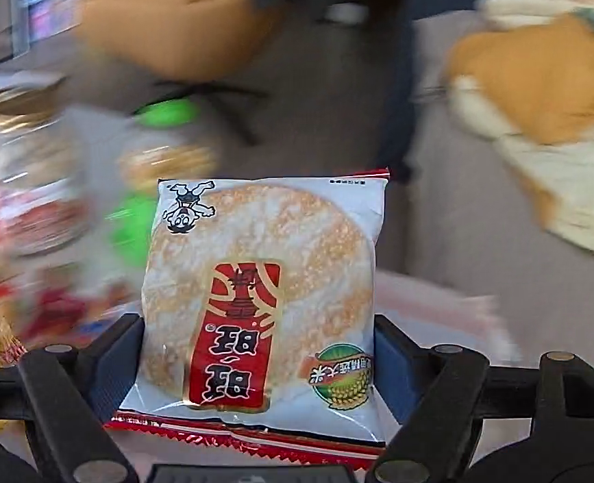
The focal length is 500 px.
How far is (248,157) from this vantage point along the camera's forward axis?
5.833 ft

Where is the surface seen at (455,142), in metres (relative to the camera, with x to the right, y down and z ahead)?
(0.344, -0.208, 1.051)

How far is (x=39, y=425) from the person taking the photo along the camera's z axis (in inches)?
2.53

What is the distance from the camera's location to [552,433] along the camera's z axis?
0.210 feet

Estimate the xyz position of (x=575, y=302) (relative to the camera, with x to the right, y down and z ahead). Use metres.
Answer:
(0.387, 0.090, 0.633)

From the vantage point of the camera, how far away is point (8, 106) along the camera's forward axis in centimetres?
39.8

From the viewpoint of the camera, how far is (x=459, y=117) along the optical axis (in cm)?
109.5

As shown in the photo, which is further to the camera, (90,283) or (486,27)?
(486,27)

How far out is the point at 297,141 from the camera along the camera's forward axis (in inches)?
76.27

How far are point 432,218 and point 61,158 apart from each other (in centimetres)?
72.0

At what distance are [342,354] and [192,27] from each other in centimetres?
156.4

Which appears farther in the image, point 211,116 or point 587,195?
point 211,116

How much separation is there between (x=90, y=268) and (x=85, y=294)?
1.42 inches

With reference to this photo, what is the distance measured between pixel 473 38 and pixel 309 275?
1.20 metres

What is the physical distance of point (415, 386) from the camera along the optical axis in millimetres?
99

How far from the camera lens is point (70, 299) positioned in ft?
1.34

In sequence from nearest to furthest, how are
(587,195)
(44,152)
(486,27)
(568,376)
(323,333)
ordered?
(568,376), (323,333), (44,152), (587,195), (486,27)

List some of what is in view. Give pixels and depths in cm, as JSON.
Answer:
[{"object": "rice cracker packet", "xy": [261, 309], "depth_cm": 12.1}]
